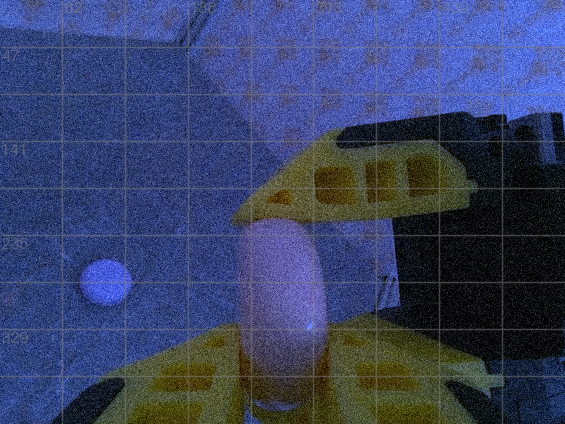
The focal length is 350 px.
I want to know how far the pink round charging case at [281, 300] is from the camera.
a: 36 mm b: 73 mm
b
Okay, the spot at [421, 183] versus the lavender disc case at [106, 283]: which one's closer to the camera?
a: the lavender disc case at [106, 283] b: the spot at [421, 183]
b
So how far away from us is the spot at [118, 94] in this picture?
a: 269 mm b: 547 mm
b
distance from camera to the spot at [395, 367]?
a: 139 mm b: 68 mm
b
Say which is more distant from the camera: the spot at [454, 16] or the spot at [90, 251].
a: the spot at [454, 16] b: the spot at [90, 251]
a
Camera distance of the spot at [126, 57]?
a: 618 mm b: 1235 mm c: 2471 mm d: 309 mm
a
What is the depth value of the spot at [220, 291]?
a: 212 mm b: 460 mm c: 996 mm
b
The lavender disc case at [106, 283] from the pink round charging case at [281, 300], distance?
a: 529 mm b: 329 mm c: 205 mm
b
